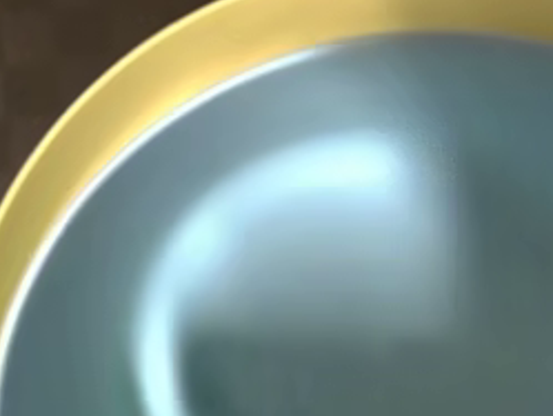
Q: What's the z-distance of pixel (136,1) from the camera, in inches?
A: 6.6 in
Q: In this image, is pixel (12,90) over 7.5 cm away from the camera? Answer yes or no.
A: yes
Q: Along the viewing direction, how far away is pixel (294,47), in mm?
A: 149 mm
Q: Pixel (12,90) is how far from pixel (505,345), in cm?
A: 12.4 cm
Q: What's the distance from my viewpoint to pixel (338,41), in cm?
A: 15.0 cm
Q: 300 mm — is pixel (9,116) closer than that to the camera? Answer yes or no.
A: yes
